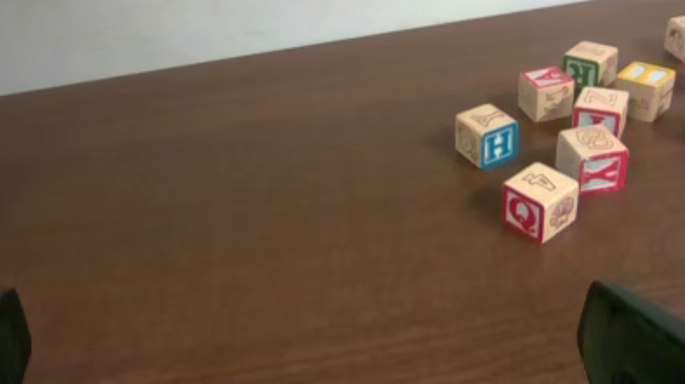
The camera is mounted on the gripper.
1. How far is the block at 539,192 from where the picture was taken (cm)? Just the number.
32.2
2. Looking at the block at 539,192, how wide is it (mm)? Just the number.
46
